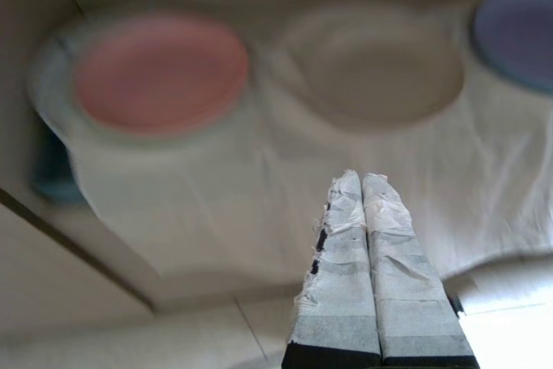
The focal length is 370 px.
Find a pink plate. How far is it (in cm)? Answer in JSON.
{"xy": [162, 70], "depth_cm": 45.6}
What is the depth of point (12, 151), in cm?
37.7
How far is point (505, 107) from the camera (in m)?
0.47
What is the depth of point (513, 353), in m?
0.54
